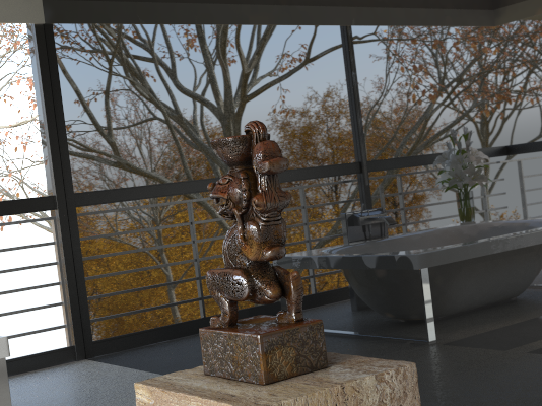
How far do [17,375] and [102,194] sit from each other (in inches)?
49.6

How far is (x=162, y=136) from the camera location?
4.71m

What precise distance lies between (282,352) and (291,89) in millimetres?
2631

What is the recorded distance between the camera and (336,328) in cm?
376

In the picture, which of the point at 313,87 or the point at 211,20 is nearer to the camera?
the point at 313,87

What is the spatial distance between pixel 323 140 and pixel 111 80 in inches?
72.9

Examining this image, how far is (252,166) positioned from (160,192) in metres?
3.49

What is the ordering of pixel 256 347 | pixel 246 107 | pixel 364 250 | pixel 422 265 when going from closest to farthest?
pixel 256 347 → pixel 422 265 → pixel 364 250 → pixel 246 107

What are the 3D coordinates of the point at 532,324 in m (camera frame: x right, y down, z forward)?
(0.85, 0.40, 2.97)

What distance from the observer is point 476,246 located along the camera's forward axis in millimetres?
3117

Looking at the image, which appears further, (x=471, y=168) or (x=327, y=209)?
(x=327, y=209)

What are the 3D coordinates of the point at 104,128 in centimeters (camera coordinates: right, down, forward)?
(-98, -44, 524)

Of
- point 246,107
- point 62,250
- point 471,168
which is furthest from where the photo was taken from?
point 62,250

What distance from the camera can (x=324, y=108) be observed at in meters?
3.67

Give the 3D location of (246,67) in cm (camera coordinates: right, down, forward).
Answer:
(-11, -61, 406)

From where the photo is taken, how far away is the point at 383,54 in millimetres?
3375

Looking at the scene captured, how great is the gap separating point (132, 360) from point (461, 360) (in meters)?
2.55

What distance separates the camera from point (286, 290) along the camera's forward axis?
1.34 m

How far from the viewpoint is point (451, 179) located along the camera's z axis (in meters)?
3.18

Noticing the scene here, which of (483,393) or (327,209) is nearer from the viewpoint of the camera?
(483,393)

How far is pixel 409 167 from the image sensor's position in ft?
10.9

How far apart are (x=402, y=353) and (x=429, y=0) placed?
1317 mm

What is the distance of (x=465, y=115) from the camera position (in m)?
3.10
